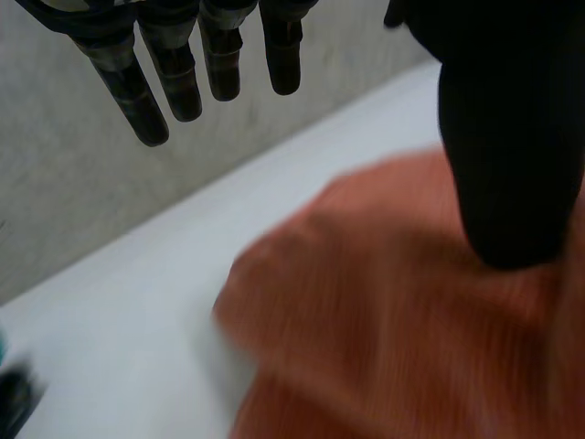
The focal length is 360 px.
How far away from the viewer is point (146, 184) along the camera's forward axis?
591mm

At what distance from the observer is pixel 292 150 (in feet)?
1.960

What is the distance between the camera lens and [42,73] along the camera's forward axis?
498mm

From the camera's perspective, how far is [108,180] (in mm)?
561

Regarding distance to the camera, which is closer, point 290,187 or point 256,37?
point 290,187

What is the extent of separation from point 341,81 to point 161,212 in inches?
17.55

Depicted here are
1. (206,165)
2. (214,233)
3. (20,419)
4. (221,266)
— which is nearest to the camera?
(20,419)

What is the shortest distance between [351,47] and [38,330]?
71.6 centimetres

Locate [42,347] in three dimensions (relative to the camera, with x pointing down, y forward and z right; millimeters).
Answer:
(113, 323, -228)

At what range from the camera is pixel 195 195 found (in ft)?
2.019

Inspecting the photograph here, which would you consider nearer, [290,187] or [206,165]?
[290,187]

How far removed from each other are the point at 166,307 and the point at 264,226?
0.117m

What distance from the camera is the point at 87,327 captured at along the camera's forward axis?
32.1 cm

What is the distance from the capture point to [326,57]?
2.347ft

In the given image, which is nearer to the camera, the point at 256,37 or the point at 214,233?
the point at 214,233

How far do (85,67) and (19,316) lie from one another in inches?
13.99

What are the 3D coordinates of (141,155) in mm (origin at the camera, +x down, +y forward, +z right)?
(-108, 579, -247)

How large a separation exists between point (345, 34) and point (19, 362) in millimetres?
743

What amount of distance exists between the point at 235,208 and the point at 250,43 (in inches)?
14.07

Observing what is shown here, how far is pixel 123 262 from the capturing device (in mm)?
445

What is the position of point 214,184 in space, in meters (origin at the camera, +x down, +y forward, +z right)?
(-0.067, 0.629, -0.138)

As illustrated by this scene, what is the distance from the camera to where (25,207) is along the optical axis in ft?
1.686

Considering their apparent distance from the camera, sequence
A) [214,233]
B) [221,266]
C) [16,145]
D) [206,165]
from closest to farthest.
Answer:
[221,266] < [214,233] < [16,145] < [206,165]
